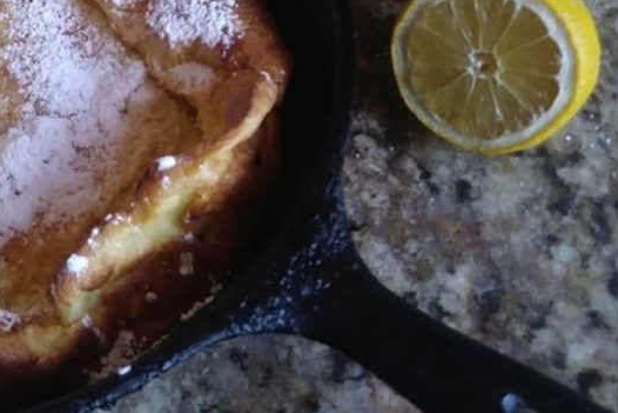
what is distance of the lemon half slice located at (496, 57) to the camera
465 mm
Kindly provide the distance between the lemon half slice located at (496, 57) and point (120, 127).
111 mm
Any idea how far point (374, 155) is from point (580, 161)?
62 mm
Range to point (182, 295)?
443 mm
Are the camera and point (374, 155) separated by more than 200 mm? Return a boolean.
true
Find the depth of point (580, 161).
484 mm
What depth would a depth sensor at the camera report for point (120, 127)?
475 mm
